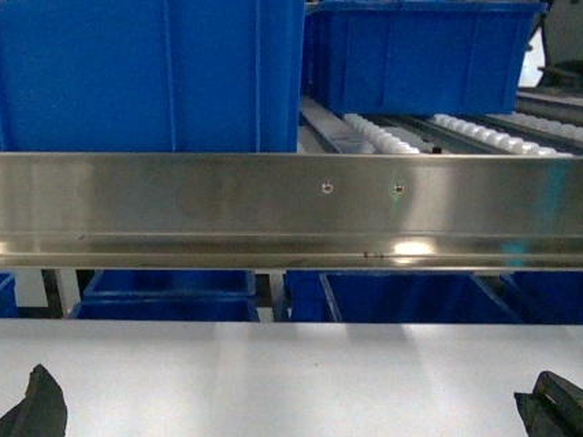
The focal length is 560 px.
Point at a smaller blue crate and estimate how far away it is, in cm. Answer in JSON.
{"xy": [174, 310], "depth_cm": 109.1}
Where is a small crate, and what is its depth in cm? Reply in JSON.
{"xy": [110, 286], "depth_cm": 119.2}
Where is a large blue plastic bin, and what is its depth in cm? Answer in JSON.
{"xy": [25, 43], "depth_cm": 41.1}
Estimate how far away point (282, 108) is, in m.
0.434
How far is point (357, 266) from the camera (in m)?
0.481
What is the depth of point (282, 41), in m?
0.412
